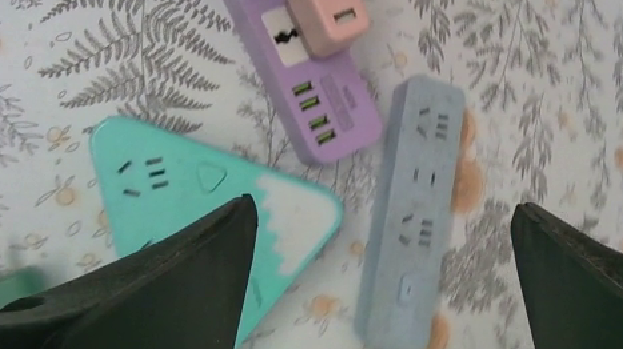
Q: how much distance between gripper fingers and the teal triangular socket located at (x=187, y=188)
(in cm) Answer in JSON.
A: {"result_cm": 16.0}
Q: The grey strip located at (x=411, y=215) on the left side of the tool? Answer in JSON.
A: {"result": false}
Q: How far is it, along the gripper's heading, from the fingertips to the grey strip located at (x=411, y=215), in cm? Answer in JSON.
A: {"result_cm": 9.9}
